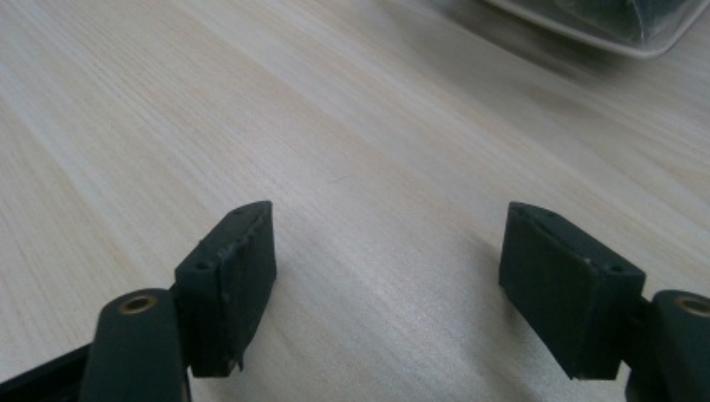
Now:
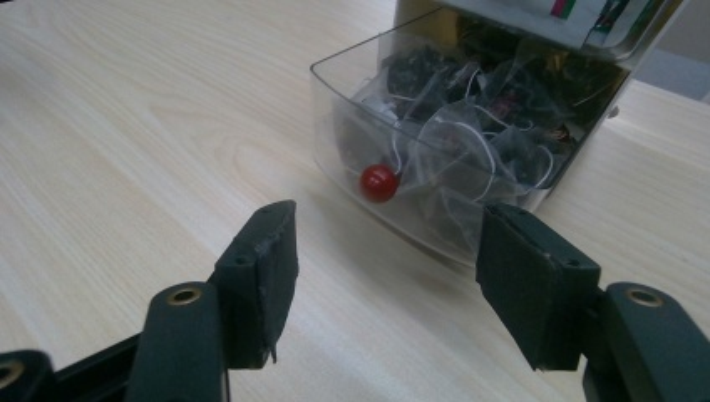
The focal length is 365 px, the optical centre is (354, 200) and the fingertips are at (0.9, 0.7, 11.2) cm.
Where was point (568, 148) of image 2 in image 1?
out of view
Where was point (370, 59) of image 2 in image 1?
out of view
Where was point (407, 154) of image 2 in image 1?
out of view
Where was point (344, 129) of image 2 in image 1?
out of view
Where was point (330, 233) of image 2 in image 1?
[404, 39]
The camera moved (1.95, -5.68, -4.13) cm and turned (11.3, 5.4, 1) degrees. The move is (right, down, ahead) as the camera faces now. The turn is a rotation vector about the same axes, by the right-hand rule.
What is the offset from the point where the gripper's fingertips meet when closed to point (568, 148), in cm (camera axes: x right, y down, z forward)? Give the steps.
Match in image 1: out of view, so can't triangulate
Estimated depth ≈ 19.5 cm
Right of the camera = (x - centre x) * depth / focal length = (568 - 354) * 19.5 / 365 = 11.4 cm
Down from the camera = (y - centre y) * depth / focal length = (148 - 200) * 19.5 / 365 = -2.8 cm
Offset = (right, down, depth) - fingertips = (11.4, -2.8, 19.5) - (0.9, 0.7, 11.2) = (10.5, -3.5, 8.3) cm
Is that point where the fingertips would close? no
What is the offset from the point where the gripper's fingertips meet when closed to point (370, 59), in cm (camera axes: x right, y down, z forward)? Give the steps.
Match in image 1: out of view, so can't triangulate
Estimated depth ≈ 20.2 cm
Right of the camera = (x - centre x) * depth / focal length = (370 - 354) * 20.2 / 365 = 0.9 cm
Down from the camera = (y - centre y) * depth / focal length = (59 - 200) * 20.2 / 365 = -7.8 cm
Offset = (right, down, depth) - fingertips = (0.9, -7.8, 20.2) - (0.9, 0.7, 11.2) = (0.0, -8.5, 9.0) cm
Is that point where the fingertips would close? no
